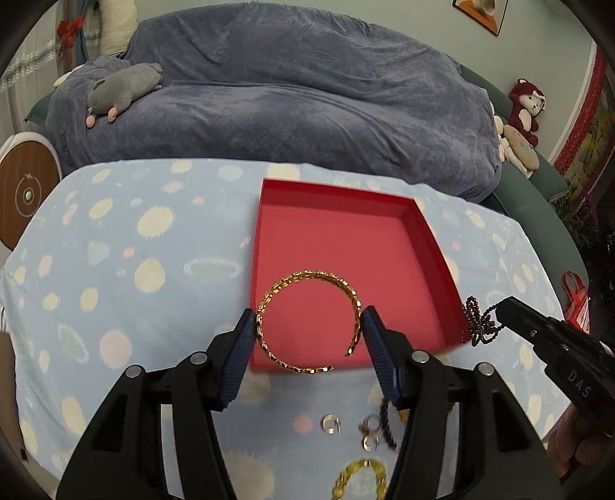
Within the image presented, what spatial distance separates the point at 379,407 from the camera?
19.8 cm

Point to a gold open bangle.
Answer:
(308,321)

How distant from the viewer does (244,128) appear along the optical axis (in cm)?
71.4

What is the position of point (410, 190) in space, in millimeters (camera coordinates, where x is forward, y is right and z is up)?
(452, 215, 124)

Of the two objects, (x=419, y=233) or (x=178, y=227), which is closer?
(x=178, y=227)

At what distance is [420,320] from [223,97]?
98.3cm

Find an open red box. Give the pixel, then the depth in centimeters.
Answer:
(346, 246), 32.6 centimeters

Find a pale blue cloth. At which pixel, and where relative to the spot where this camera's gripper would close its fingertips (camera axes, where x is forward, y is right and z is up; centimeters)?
[115, 250], offset (11.8, -26.7, 3.4)

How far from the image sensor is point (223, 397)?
64mm

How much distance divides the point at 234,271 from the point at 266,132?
63.2cm

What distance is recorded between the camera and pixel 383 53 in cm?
90.9

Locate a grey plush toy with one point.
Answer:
[123,90]

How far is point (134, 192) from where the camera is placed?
0.321m

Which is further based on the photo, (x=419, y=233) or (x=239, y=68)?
(x=239, y=68)

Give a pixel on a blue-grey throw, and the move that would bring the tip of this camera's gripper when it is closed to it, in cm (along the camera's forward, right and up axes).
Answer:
(292, 100), offset (66.2, -6.0, 61.9)

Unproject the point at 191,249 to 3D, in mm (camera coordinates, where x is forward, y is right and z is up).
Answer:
(277, -149, 1)

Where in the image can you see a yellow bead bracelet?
(361, 479)

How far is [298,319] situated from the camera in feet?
0.813

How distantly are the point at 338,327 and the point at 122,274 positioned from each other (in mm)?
274

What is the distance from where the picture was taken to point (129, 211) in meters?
0.295

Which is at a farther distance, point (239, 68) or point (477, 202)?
point (477, 202)

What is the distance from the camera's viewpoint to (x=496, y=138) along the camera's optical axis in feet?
3.198

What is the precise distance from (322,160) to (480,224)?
58.4 cm
